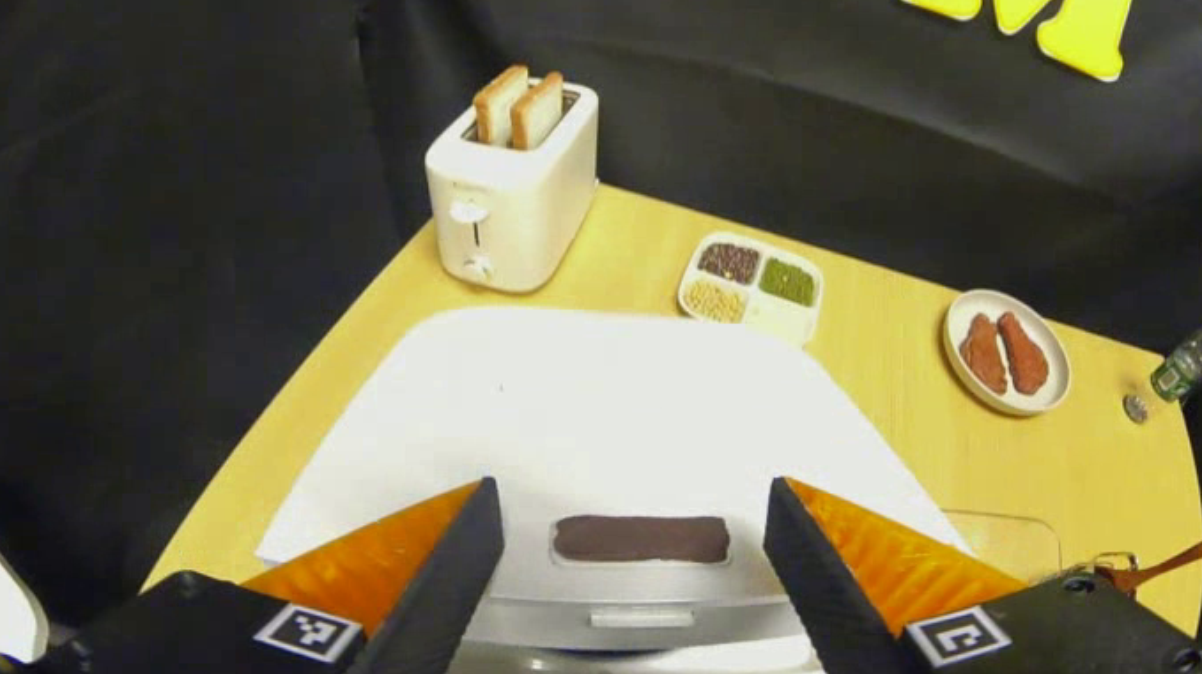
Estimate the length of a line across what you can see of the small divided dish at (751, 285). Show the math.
Real size ≈ 14.5 cm
Opposite edges: (685, 267), (820, 304)
Size in pixels = √((820 − 685)² + (304 − 267)²) = 140 px
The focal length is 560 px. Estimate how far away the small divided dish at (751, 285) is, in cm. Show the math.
Depth = focal length × real size ÷ size in pixels = 560 × 14.5 ÷ 140 = 58.0 cm
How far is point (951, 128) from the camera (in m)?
0.635
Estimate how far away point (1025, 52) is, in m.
0.558
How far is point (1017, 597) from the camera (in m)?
0.071
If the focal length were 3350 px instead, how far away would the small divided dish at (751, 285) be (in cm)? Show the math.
Depth = focal length × real size ÷ size in pixels = 3350 × 14.5 ÷ 140 = 347.0 cm
